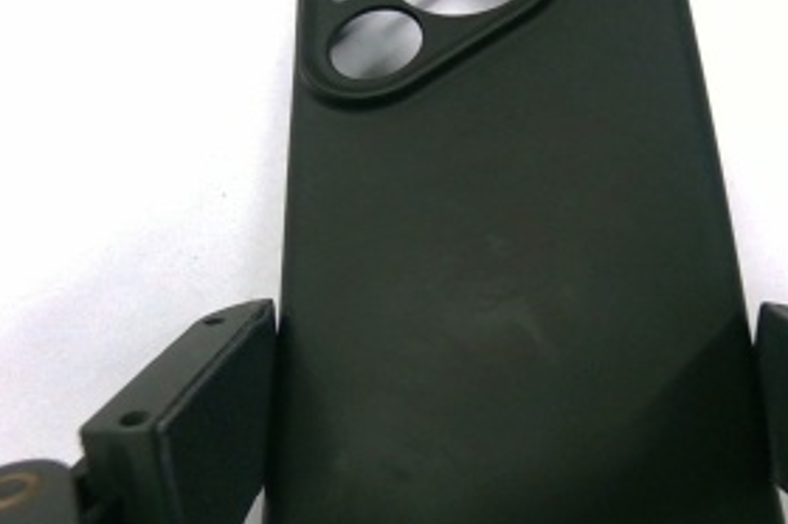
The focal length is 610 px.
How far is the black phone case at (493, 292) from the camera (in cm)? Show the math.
True size ≈ 6.9 cm
Endpoints: (282, 292), (741, 292)
Size in pixels = 741 - 282 = 459 px
Distance = focal length * true size / size in pixels = 610 * 6.9 / 459 = 9.2 cm
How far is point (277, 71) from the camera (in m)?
0.136
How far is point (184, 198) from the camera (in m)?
0.126
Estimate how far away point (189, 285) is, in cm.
12.1
